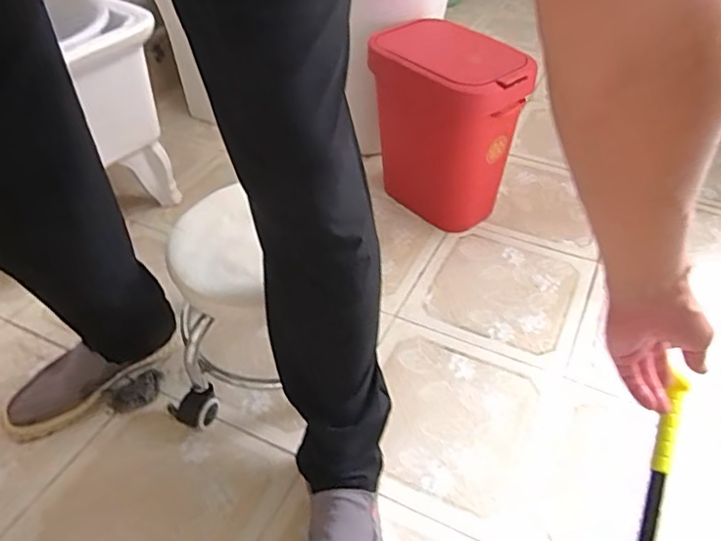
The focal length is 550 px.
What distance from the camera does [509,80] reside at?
0.917 meters

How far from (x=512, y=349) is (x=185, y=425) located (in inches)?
20.92

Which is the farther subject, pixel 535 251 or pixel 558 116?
pixel 535 251

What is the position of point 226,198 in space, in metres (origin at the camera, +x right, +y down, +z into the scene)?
(-0.196, -0.107, 0.833)

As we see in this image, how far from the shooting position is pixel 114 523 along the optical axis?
745 mm

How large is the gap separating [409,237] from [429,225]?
0.064m

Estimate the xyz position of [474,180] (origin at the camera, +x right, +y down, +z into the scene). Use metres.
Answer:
(0.212, -0.166, 1.013)

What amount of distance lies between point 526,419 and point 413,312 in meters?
0.270

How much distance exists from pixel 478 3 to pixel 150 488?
195.2 cm

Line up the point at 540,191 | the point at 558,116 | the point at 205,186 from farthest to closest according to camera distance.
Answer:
the point at 205,186 → the point at 540,191 → the point at 558,116

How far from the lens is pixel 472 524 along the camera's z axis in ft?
2.353

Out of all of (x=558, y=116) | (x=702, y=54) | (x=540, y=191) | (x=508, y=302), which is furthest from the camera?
(x=540, y=191)

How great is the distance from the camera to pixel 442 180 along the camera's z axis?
102.3 centimetres

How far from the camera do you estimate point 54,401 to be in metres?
0.861

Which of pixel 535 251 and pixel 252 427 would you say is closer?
pixel 252 427

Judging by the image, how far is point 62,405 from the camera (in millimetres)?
858

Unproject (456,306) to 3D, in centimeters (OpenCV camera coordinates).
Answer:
(17.5, 6.5, 99.9)

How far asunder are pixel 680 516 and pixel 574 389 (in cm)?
21.8

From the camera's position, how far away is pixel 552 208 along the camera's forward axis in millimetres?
1196

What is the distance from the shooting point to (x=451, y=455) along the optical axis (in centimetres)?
79.0

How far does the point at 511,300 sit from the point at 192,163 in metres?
0.894

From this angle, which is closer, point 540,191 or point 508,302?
point 508,302

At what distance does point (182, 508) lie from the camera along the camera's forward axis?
75.5 cm
